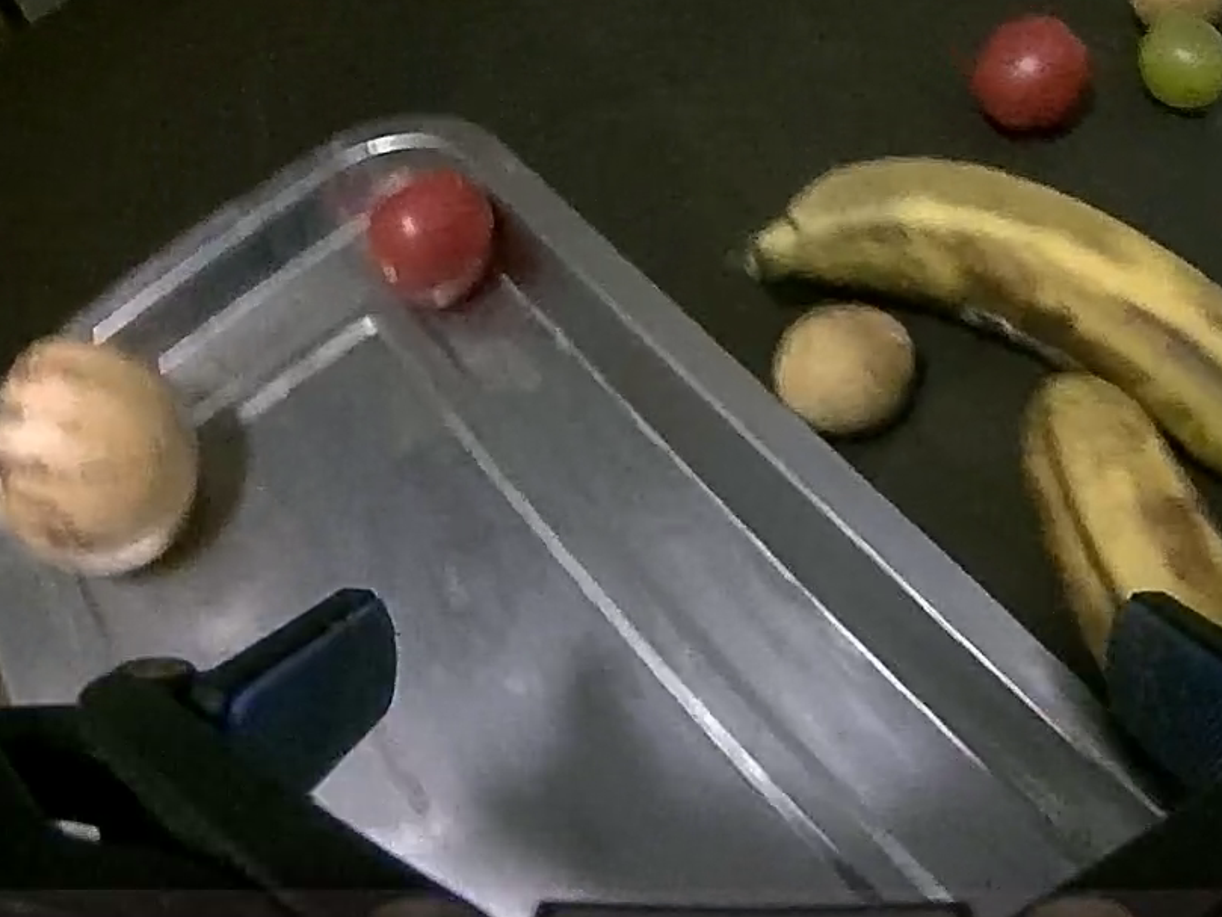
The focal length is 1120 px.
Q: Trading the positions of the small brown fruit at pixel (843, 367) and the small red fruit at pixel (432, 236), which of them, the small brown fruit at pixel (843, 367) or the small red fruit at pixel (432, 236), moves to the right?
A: The small red fruit
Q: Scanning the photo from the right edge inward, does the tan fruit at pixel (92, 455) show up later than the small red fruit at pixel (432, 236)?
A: Yes
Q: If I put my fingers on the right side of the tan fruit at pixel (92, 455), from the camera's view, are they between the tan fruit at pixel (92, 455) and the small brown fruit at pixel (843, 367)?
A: Yes
